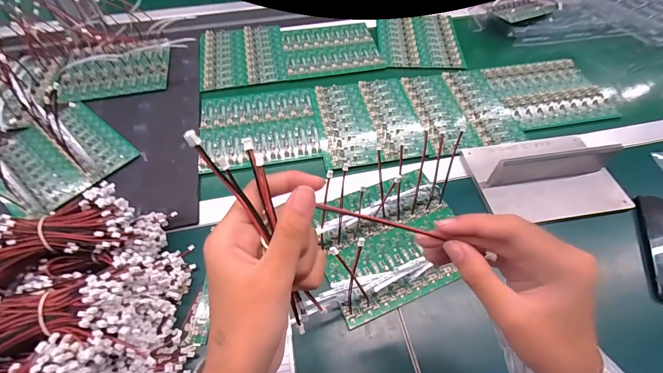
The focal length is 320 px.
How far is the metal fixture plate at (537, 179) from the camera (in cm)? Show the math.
Opposite edges: (464, 168), (623, 148)
Physical size ≈ 23.2 cm
Size in the image = √((623 − 464)² + (168 − 148)²) = 160 px
Distance = focal length × physical size ÷ size in the image = 320 × 23.2 ÷ 160 = 46.4 cm
